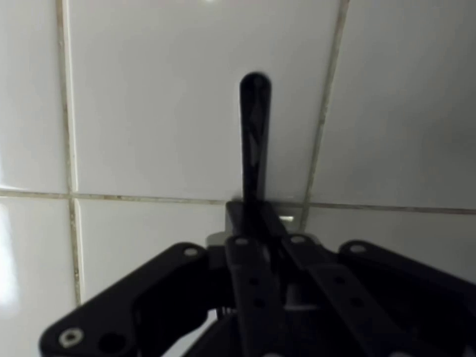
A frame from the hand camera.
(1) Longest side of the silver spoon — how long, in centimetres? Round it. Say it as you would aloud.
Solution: Six centimetres
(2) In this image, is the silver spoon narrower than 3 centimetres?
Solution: Yes
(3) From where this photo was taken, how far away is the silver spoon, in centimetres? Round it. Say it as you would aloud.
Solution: Fifteen centimetres
